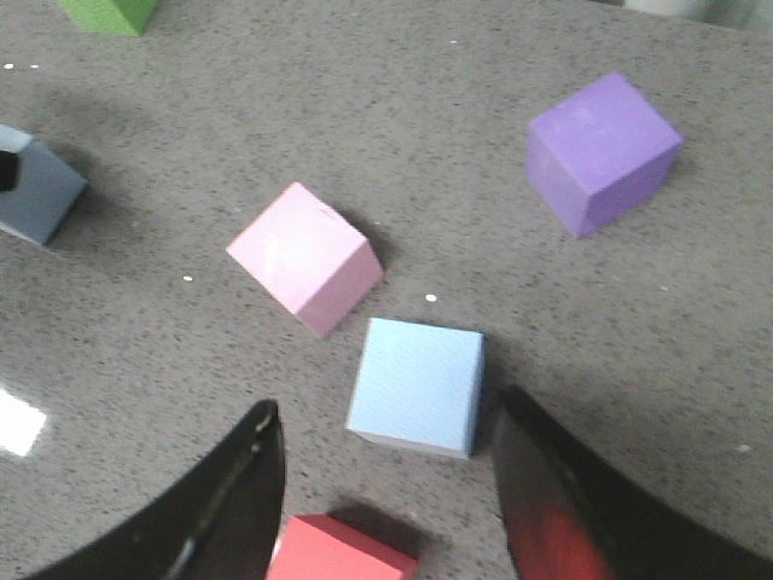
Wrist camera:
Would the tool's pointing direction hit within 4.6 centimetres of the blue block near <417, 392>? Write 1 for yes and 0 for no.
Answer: 0
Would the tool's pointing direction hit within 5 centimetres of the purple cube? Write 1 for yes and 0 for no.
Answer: 0
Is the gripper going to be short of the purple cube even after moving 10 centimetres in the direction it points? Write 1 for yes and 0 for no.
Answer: 1
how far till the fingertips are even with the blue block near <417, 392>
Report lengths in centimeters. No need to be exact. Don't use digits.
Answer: sixteen centimetres
